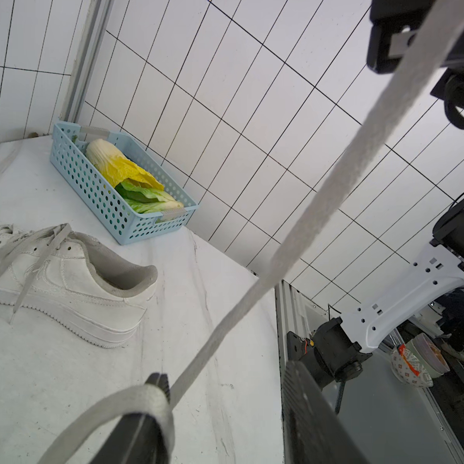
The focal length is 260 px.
Prompt: For 'the gripper does not have the shoe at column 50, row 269 on its ___ side' to be inaccurate in the camera view, which word goes in the blank, left or right?
Response: left

Prompt: Where, right or left, would the blue basket at column 130, row 226 be in a top-bottom flipped copy of the picture?
Response: left

